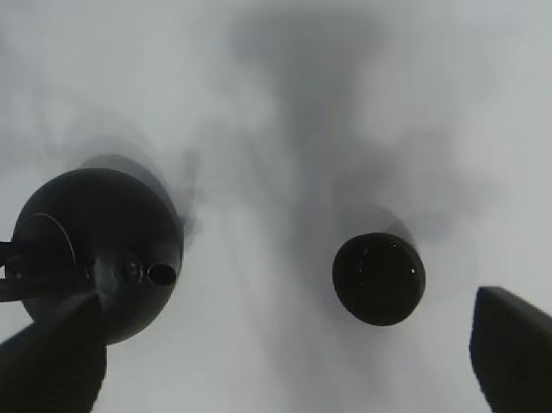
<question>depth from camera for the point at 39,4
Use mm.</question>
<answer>414 millimeters</answer>
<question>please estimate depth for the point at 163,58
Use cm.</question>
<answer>36.1 centimeters</answer>
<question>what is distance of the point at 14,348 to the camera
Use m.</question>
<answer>0.091 meters</answer>
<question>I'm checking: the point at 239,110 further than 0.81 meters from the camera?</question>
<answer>No</answer>
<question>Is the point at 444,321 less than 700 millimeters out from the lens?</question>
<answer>Yes</answer>
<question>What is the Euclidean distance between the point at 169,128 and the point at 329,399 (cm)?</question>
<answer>21.4 centimeters</answer>
